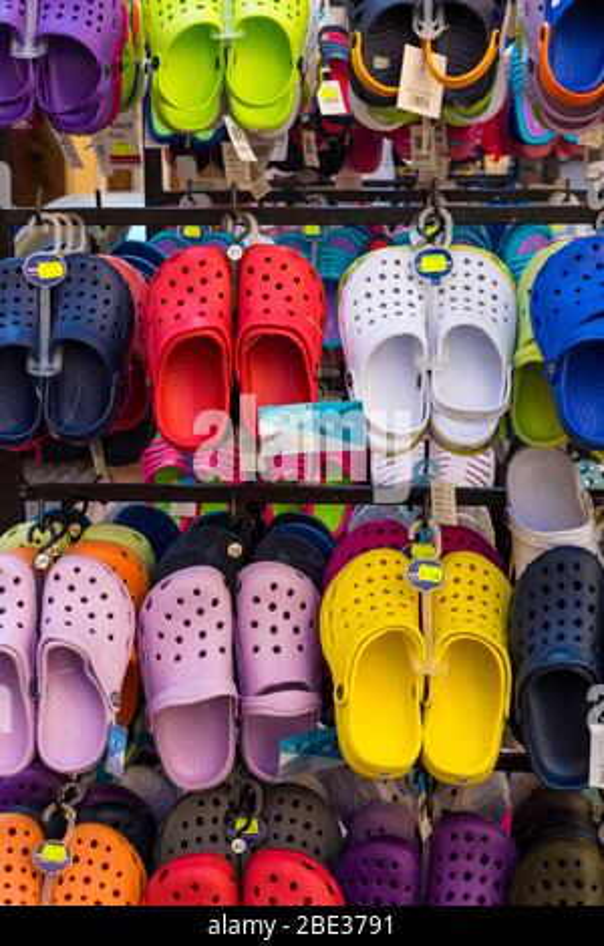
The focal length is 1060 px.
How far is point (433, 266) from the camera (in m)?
1.73
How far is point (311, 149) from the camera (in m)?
3.11
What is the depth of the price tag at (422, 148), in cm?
180.2
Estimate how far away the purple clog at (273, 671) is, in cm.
174.6
